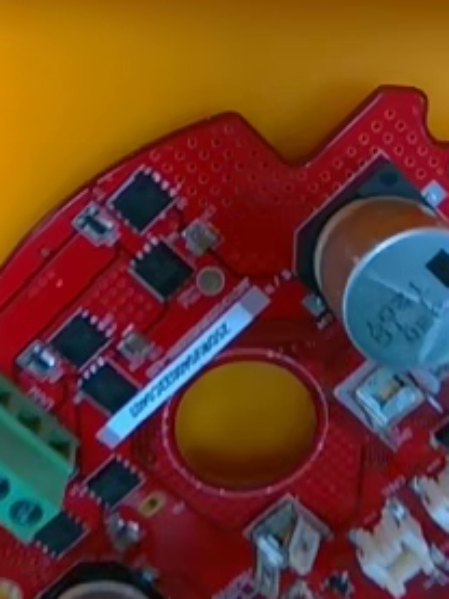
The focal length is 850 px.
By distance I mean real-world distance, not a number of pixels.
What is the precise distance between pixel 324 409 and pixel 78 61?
0.05 meters

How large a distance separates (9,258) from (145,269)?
0.054ft

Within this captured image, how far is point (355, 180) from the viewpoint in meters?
0.10

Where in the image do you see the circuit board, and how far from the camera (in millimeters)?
[268, 401], 116 millimeters

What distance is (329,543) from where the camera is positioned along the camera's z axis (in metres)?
0.12

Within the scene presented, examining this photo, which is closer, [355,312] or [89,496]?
[355,312]

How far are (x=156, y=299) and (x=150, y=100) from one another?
0.02 m

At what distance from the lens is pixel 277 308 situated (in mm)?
107

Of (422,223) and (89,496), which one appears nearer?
(422,223)

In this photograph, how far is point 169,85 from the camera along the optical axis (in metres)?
0.10

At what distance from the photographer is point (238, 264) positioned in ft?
0.34

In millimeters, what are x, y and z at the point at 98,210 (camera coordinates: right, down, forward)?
(-15, -10, 99)

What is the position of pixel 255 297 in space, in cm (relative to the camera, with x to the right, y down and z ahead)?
(0.4, 0.0, 10.6)

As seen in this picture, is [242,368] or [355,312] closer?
[355,312]

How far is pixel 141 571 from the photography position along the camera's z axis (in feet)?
0.39

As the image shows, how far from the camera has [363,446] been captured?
4.51 inches

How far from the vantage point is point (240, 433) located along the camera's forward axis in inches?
4.63
